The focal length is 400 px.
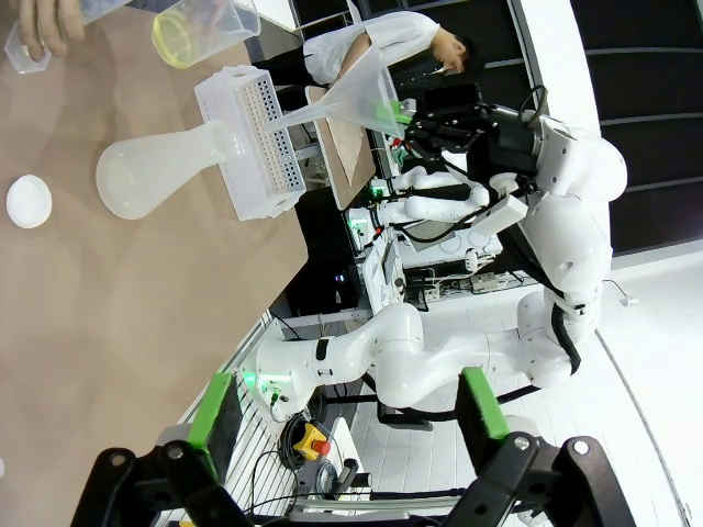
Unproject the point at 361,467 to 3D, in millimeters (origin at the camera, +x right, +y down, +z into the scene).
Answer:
(101, 1587, 2942)

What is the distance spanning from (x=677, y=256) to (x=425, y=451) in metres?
4.514

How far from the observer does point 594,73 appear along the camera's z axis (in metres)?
3.624

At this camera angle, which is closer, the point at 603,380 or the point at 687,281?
the point at 603,380

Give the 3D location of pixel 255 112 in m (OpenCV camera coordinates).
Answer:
(-0.209, -0.352, 0.820)

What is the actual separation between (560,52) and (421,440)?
437.4 cm

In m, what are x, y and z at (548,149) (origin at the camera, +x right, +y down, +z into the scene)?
(0.212, -0.128, 0.373)

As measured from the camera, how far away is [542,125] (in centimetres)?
38.5

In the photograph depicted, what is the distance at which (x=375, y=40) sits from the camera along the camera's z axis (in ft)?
5.078

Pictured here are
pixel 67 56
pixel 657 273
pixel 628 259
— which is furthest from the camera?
pixel 628 259

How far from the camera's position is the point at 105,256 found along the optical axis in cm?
40.4

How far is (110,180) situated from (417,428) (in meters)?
2.736

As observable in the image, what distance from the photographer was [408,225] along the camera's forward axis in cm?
214.2

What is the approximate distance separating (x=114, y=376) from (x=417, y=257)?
3013 mm

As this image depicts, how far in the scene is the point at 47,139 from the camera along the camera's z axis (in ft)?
1.075

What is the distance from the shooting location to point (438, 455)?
9.417 ft

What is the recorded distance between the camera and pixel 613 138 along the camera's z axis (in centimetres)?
391.8

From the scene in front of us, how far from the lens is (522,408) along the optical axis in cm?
303.0

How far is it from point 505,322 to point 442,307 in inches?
35.08

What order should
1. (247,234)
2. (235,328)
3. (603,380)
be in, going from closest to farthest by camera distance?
(235,328), (247,234), (603,380)

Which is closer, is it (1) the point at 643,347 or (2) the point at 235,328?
(2) the point at 235,328

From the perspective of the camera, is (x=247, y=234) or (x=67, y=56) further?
(x=247, y=234)

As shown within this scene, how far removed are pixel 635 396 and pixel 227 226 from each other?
3.492 m
